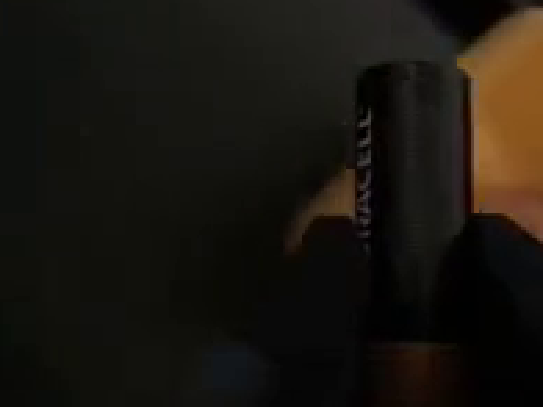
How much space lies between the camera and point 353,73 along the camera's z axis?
26.3 centimetres

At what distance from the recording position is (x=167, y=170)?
0.770 feet

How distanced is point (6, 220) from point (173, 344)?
5.0 centimetres

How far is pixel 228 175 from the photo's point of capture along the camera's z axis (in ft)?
0.791

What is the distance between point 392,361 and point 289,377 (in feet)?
0.102

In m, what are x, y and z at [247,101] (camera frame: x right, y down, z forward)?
(-0.006, -0.028, 0.247)

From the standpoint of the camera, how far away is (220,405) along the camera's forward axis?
64 mm

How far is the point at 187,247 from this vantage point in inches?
9.18

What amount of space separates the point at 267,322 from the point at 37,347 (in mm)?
149

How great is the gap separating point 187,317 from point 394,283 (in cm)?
13.8

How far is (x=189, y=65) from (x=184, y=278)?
2.24 inches

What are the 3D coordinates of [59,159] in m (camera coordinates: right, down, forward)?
(-0.052, -0.011, 0.224)

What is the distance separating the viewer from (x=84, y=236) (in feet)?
0.732

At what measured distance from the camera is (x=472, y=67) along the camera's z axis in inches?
8.54

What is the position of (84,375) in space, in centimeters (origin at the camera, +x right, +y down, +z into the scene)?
(-4.3, 3.9, 21.8)

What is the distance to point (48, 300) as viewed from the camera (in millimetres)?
217

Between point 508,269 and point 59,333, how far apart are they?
150 millimetres

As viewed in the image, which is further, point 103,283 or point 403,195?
point 103,283

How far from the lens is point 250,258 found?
0.239m
